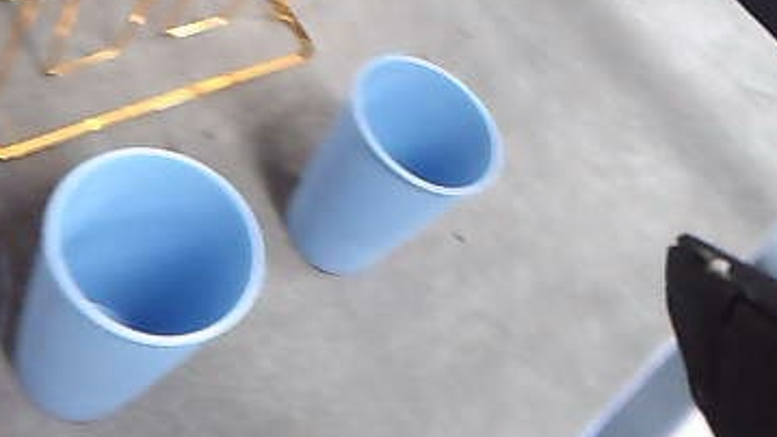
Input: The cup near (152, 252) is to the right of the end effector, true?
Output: No
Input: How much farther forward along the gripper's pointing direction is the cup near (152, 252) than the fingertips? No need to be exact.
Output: 0.26 meters
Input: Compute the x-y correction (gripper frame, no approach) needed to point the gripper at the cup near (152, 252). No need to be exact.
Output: Left 0.08 meters; down 0.15 meters
